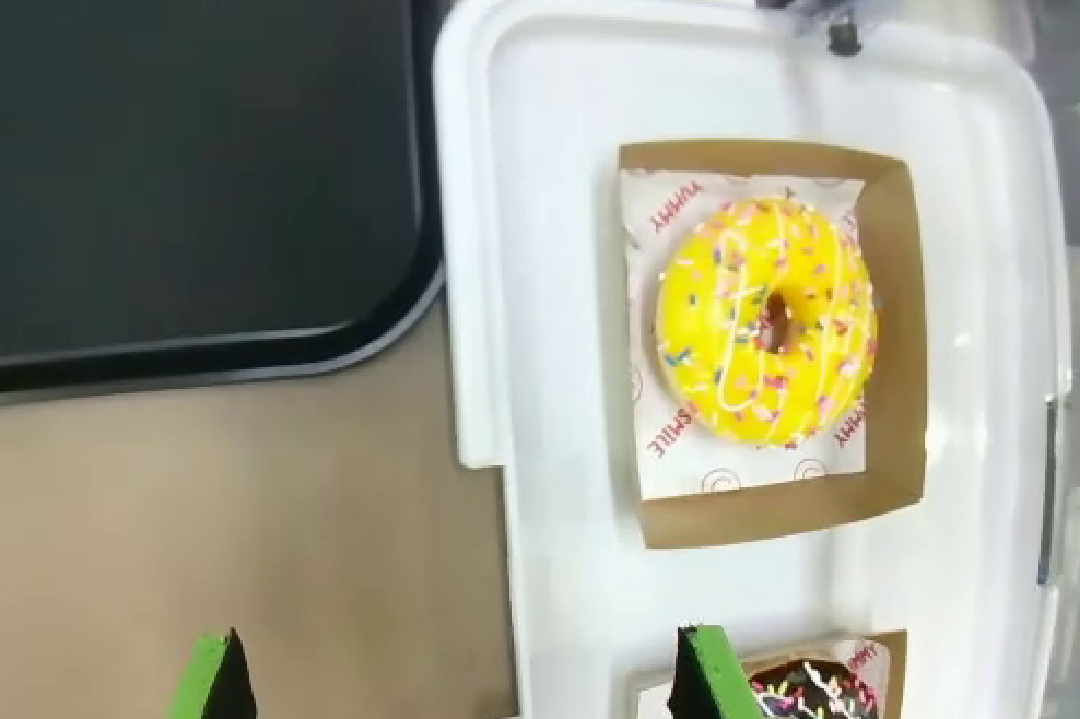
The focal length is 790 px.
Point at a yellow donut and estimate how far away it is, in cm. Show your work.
Position in the image: (766, 261)
Edges: (766, 199), (766, 444)
Size in the image = 444 - 199 = 245 px
Real size: about 9.0 cm
Distance = focal length * real size / size in the image = 790 * 9.0 / 245 = 29.0 cm
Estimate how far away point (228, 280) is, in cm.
26.9
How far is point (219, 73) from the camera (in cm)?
26.3
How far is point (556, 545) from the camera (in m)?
0.30
